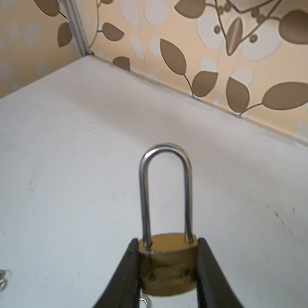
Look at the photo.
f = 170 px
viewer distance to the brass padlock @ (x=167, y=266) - 79 mm
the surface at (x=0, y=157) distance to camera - 428 mm
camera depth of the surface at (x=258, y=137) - 428 mm
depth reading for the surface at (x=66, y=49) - 718 mm
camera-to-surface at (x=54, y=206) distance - 352 mm
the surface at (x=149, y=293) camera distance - 80 mm
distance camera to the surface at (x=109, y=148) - 430 mm
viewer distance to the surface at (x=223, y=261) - 278 mm
